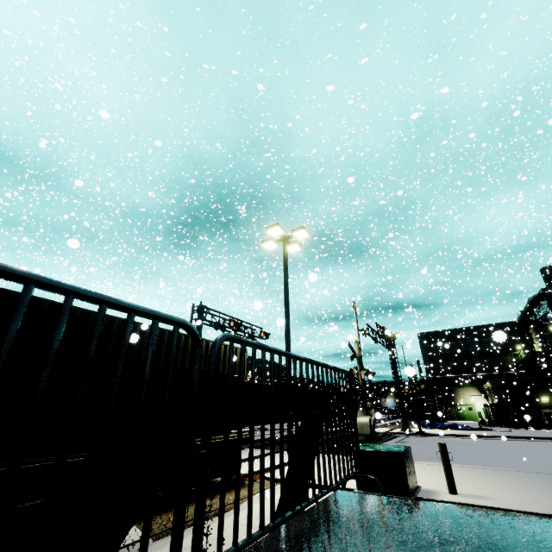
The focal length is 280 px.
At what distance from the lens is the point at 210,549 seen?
4.86 m

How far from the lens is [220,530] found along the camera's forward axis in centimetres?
104

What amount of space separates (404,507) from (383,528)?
47 centimetres

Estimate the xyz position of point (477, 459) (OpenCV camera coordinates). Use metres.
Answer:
(9.92, 9.03, 13.60)

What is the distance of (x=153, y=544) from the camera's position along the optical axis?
5.07 metres

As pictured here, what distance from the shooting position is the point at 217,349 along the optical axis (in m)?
1.23

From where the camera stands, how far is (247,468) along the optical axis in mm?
10641

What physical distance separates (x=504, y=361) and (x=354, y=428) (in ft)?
190

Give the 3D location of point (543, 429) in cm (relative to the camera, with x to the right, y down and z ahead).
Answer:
(2644, 1512, 2725)

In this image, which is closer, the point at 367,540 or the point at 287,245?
the point at 367,540

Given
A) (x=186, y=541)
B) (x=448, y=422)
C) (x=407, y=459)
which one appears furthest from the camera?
(x=448, y=422)

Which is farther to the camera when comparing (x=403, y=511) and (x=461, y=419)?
(x=461, y=419)

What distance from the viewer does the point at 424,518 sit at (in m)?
1.79

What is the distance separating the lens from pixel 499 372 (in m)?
44.2

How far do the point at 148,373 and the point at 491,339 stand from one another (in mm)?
60574

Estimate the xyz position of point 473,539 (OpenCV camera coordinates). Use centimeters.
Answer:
(107, 144, 150)

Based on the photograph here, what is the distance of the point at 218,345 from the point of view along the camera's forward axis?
4.08ft

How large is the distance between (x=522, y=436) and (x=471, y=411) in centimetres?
2975

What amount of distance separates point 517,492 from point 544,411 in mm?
33458

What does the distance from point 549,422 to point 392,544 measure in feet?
135

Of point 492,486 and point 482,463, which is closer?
point 492,486

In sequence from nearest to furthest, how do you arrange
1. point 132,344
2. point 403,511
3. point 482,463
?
point 403,511 → point 132,344 → point 482,463

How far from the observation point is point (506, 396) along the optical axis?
105ft
